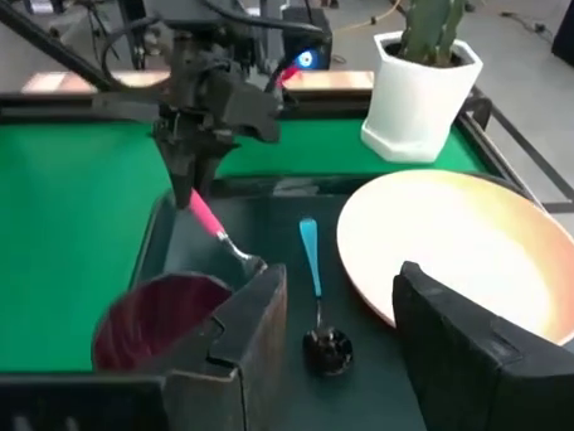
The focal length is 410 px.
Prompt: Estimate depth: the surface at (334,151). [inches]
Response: 23.1 in

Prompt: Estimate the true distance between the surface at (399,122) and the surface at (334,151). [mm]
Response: 100 mm

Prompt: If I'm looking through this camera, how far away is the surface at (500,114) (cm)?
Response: 243.4 cm

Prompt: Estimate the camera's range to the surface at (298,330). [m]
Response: 0.369 m

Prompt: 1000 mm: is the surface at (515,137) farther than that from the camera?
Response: yes

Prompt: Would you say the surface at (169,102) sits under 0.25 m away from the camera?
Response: no

